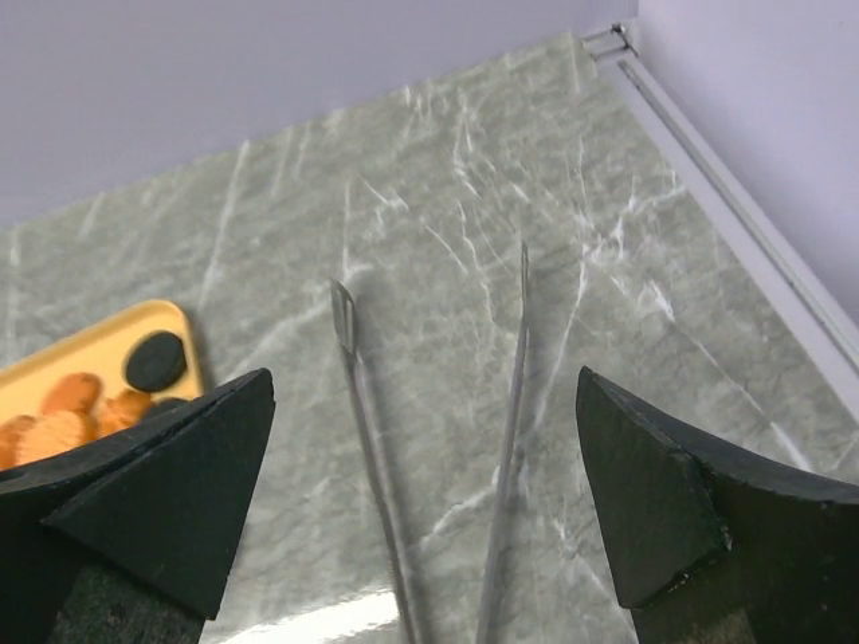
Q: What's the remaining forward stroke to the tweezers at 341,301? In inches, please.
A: about 7 in
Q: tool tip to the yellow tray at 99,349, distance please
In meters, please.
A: about 0.36 m
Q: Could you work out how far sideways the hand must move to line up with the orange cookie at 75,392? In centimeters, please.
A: left by 26 cm
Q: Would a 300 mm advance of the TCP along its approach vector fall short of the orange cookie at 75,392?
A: no
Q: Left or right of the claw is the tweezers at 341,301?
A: left
